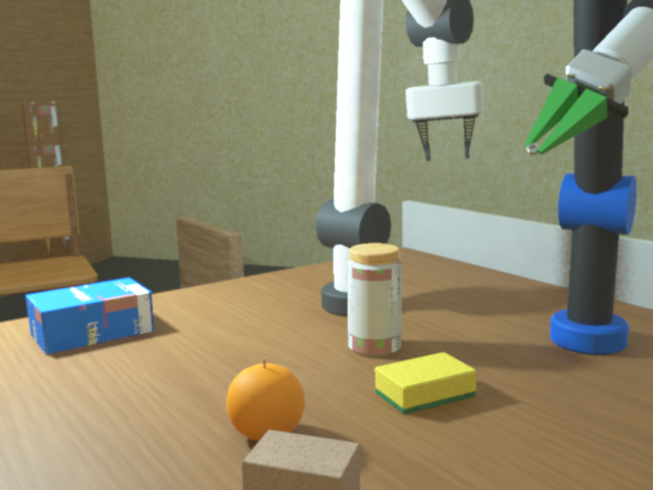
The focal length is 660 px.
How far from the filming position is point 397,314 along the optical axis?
886 mm

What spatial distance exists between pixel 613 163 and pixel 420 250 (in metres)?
0.69

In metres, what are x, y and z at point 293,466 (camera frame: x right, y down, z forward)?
(-0.027, 0.179, 0.533)

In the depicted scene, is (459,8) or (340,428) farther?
(459,8)

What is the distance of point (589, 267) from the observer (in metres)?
0.88

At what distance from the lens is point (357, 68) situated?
100.6 centimetres

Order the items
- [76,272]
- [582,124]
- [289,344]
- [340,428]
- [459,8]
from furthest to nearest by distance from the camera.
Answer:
1. [76,272]
2. [459,8]
3. [289,344]
4. [340,428]
5. [582,124]

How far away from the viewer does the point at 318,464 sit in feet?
1.75

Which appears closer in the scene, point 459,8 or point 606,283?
point 606,283

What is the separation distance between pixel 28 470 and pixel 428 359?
0.45m

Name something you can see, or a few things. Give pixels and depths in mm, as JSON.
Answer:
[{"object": "sponge", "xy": [424, 382], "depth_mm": 731}, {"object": "box", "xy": [89, 314], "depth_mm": 946}, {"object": "jar", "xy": [374, 299], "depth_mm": 867}]

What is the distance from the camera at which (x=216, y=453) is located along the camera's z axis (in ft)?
2.14

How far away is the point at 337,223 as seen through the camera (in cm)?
104.6

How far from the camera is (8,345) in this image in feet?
3.15

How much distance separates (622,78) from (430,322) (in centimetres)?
52.1

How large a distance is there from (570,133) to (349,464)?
0.35 m

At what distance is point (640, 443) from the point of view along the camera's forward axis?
2.157 feet

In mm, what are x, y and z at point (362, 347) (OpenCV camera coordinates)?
(49, 138, 887)
